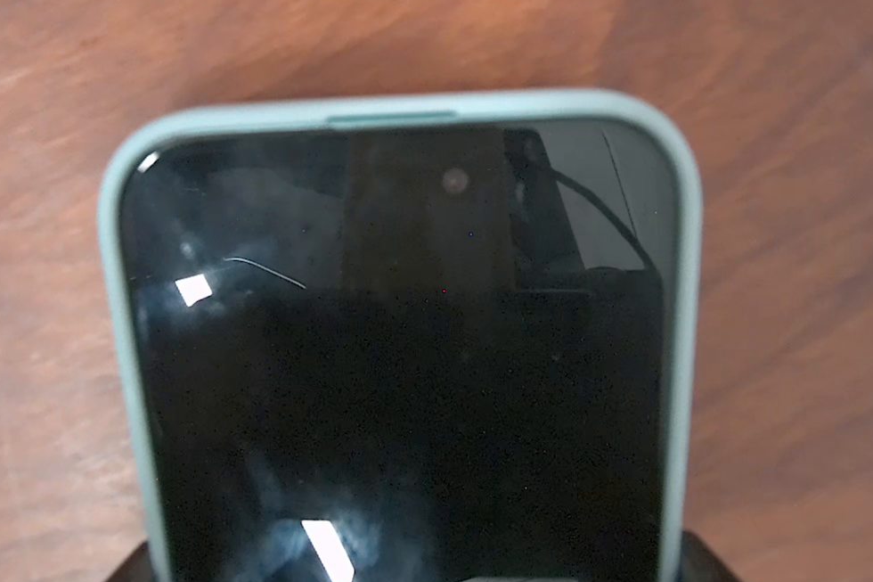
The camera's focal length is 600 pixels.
How far is the phone located at x=403, y=282 laterally from where the fingertips are? -> Left: 0.3 centimetres.
From the end effector's own viewpoint, up or down to point at the phone located at x=403, y=282? -> Up.
How far away from the viewer does the phone located at x=403, y=282 sit? -> 7.7 centimetres.
